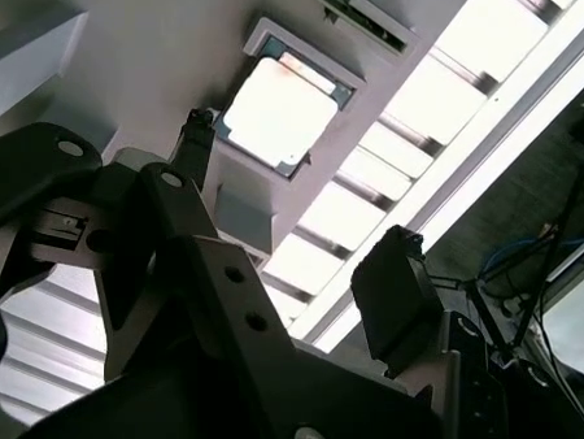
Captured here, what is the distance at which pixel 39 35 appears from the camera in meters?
0.19

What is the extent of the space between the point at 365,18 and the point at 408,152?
0.277ft

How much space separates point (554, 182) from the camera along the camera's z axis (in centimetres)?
126.8

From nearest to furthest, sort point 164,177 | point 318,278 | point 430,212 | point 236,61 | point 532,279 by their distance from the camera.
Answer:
point 164,177
point 236,61
point 430,212
point 318,278
point 532,279

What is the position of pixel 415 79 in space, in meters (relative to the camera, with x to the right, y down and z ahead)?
(0.060, -0.068, 0.258)

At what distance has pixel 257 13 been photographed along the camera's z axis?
0.23 meters

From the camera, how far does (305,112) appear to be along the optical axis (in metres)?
0.24

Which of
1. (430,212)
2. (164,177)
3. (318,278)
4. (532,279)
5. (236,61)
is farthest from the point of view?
(532,279)

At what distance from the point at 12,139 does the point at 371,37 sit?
0.16 meters

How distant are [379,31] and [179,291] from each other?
0.17m

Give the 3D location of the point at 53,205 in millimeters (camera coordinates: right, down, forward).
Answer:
(-44, -3, 93)

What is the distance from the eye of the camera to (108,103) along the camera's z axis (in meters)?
0.25

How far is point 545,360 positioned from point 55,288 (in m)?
1.12

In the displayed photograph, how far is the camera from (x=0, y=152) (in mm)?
90

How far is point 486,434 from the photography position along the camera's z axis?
83 mm

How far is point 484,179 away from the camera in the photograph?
0.29 meters

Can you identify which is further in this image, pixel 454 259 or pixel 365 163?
pixel 454 259

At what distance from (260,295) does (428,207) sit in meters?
0.23

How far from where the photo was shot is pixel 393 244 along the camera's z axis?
0.482 feet

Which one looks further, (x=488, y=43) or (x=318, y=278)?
(x=318, y=278)

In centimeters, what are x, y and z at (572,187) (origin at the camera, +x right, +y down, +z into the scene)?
(65.9, -7.4, 125.0)

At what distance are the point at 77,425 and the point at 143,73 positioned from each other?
0.698ft

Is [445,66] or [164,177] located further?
[445,66]
